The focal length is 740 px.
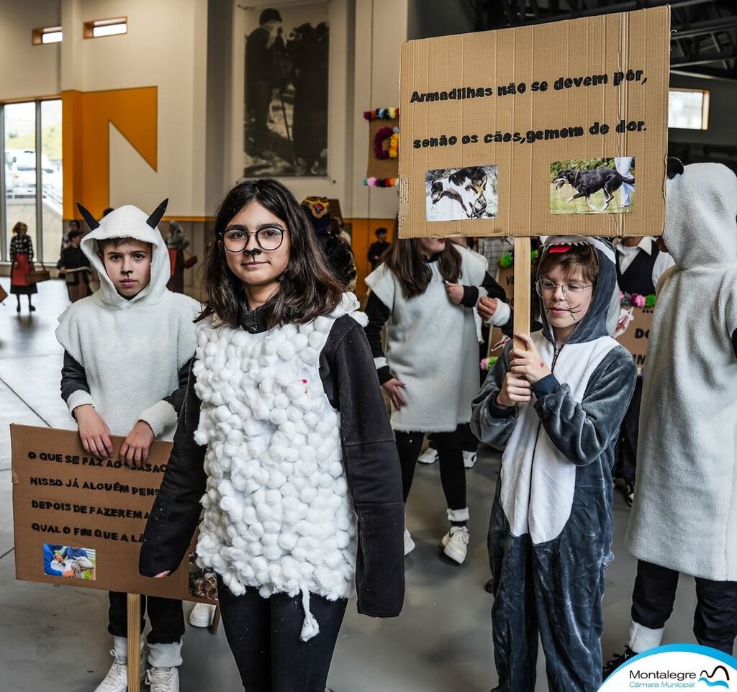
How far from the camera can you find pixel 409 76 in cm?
169

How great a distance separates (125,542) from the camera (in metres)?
2.06

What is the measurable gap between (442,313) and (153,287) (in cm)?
137

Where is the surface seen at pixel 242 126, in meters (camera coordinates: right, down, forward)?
(-2.25, -3.90, 13.20)

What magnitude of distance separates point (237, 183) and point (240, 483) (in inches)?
24.1

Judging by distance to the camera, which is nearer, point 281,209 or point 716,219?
point 281,209

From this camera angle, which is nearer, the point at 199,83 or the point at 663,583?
the point at 663,583

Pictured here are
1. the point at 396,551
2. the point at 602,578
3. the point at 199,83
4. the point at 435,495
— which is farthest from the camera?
the point at 199,83

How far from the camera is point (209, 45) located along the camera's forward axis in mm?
13141

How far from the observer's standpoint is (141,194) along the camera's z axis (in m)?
14.5

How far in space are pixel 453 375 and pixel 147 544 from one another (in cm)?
177

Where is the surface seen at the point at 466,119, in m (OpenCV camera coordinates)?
(0.22, -0.51, 1.65)

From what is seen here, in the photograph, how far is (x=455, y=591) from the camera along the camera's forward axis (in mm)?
2926

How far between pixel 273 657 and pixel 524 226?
104 centimetres

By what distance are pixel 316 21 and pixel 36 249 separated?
31.1 ft

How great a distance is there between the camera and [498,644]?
1.90 metres

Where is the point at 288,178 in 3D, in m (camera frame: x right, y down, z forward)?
(-1.38, -2.92, 12.90)

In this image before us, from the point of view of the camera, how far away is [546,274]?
188cm

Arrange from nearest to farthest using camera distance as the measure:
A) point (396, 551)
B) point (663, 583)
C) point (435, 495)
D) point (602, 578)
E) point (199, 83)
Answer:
point (396, 551) → point (602, 578) → point (663, 583) → point (435, 495) → point (199, 83)

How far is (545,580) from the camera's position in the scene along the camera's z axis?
1805 millimetres

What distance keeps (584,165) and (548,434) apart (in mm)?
623

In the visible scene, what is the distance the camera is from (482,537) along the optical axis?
11.4 feet

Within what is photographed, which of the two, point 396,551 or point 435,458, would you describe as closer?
point 396,551
